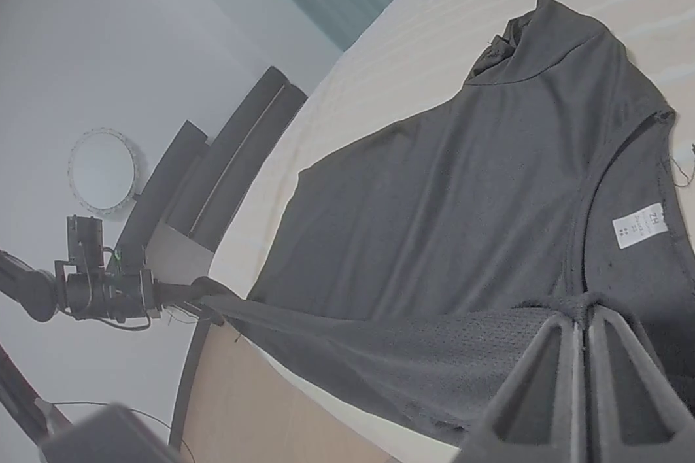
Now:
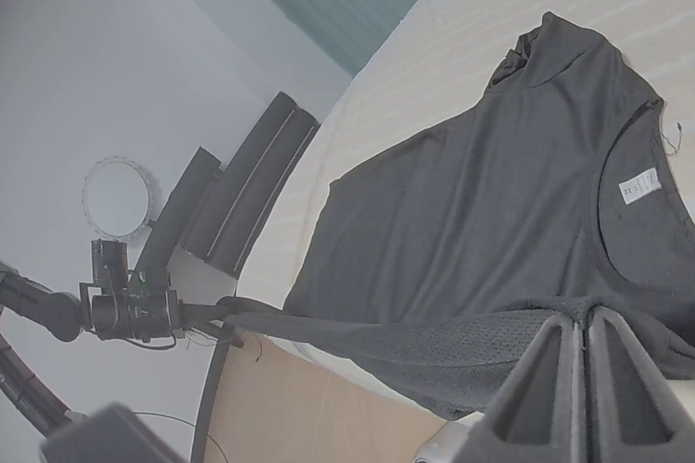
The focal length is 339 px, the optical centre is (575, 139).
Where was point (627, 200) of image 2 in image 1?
[622, 242]
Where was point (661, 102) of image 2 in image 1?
[672, 115]
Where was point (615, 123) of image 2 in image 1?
[613, 137]
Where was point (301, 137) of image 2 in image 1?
[288, 114]
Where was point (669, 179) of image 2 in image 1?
[677, 219]
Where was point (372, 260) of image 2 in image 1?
[329, 270]
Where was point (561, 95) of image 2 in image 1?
[550, 94]
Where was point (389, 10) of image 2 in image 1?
out of view
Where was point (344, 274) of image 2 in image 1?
[300, 280]
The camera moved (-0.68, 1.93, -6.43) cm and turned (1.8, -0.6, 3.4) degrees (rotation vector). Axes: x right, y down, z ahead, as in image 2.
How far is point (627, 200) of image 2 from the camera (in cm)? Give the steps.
Match in image 1: (622, 242)
Lens distortion: small
With the camera's turn undone = (622, 242) rotated by (-1.8, 0.6, -3.4) degrees = (633, 251)
Disparity in y = 251 − 200 = 51 px
Pixels from centre = 251 − 139 = 112 px
Depth = (focal length × move down − pixels from centre × move ahead) ÷ disparity = (339 × 1.93 − 112 × (-6.43)) ÷ 51 = (654.27 − (-720.16)) ÷ 51 = 1374.43 ÷ 51 = 26.9 cm
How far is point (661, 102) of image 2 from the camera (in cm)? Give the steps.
Match in image 1: (672, 115)
Lens distortion: small
With the camera's turn undone = (672, 115) rotated by (-1.8, 0.6, -3.4) degrees = (674, 120)
Disparity in y = 120 − 102 = 18 px
Pixels from centre = 120 − 139 = -19 px
Depth = (focal length × move down − pixels from centre × move ahead) ÷ disparity = (339 × 1.93 − (-19) × (-6.43)) ÷ 18 = (654.27 − 122.17) ÷ 18 = 532.1 ÷ 18 = 29.6 cm
